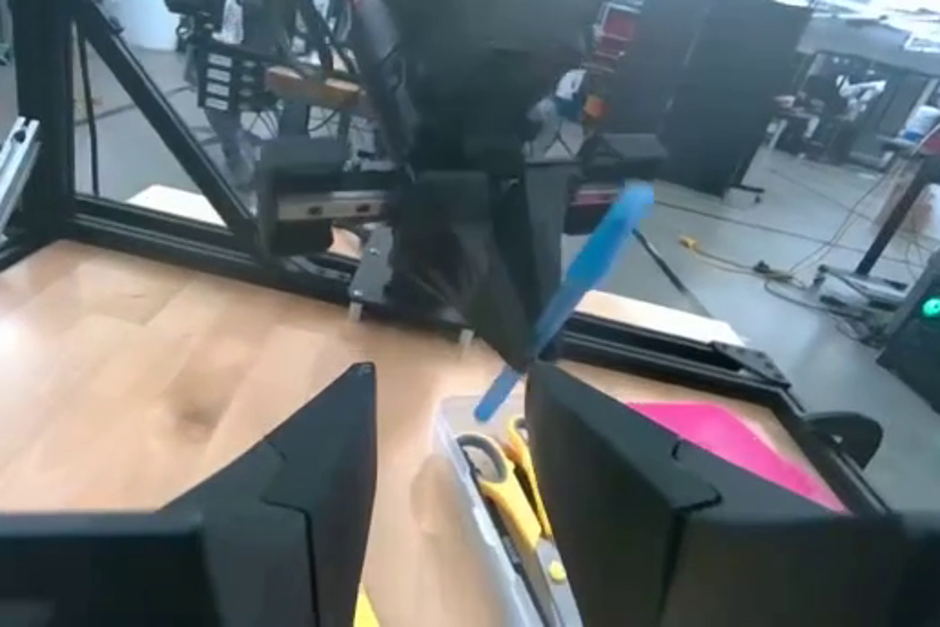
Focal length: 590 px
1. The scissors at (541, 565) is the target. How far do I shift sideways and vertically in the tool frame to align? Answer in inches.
right 2.6 in / down 7.9 in
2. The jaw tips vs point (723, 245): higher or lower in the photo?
lower
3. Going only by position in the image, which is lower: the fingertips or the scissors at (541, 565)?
the scissors at (541, 565)
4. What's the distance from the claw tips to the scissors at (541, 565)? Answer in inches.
10.4 in
